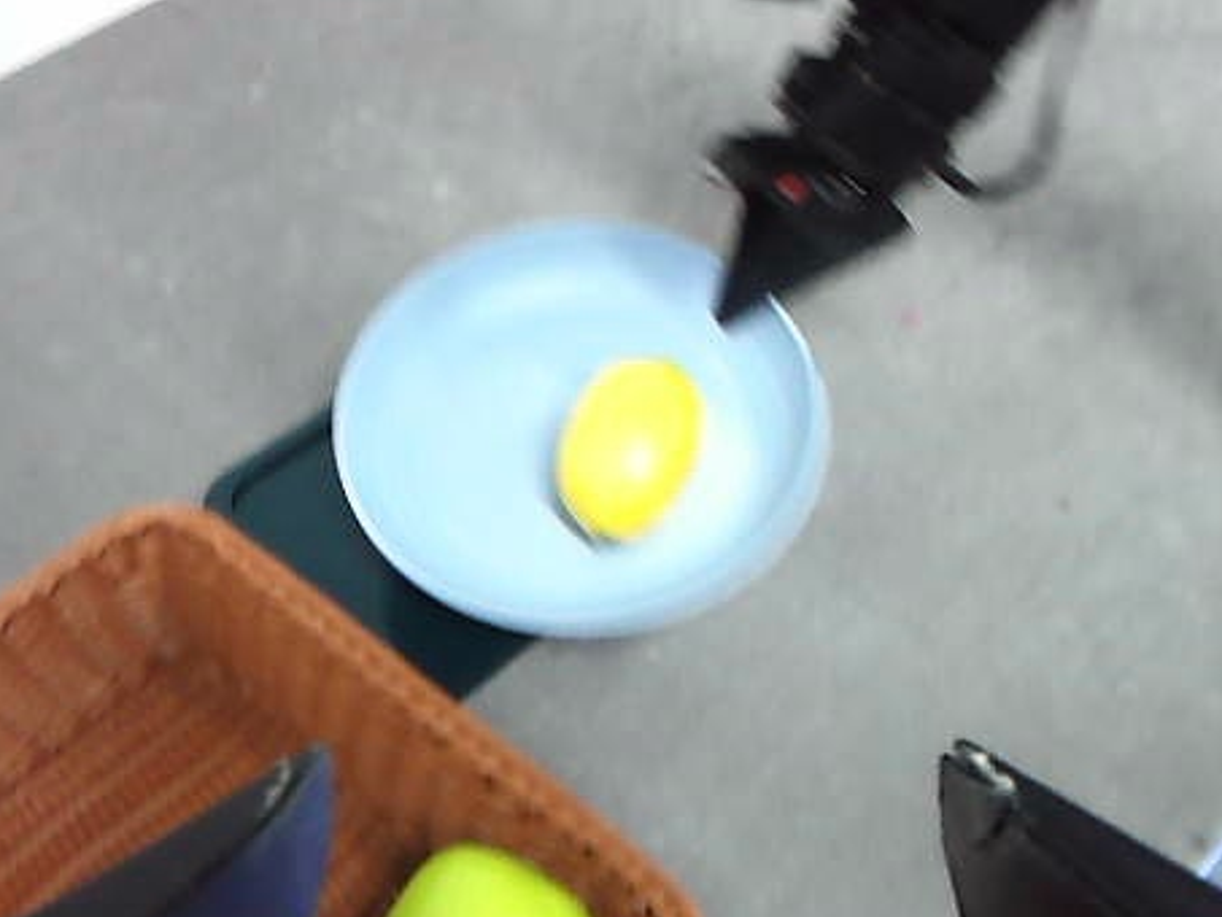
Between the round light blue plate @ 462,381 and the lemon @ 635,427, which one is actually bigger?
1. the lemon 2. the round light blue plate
2
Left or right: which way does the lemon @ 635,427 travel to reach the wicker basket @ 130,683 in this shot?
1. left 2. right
1
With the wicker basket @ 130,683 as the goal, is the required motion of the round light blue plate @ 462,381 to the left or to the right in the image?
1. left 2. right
1
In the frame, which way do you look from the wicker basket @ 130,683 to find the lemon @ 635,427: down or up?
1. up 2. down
1
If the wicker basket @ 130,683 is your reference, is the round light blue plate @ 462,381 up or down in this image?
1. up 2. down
1
